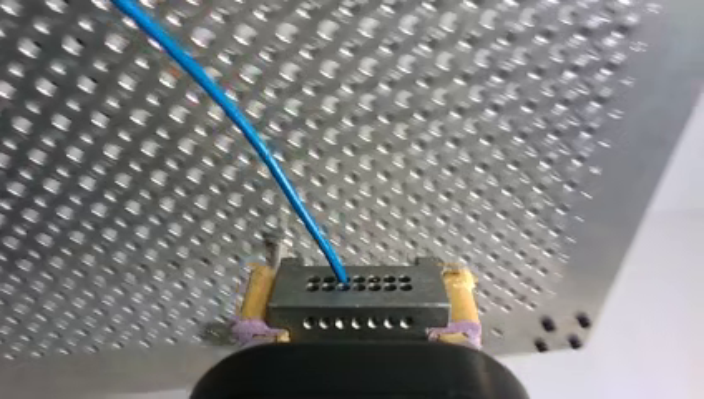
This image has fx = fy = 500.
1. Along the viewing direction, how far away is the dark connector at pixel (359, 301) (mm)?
The dark connector at pixel (359, 301) has a depth from the camera of 113 mm.
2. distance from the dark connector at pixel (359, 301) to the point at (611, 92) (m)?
From the dark connector at pixel (359, 301) to the point at (611, 92) it is 0.233 m.
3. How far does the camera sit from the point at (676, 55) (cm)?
Along the camera's viewing axis, the point at (676, 55) is 26.6 cm out.
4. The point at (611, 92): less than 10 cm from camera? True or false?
False.
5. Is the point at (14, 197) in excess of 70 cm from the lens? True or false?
False.
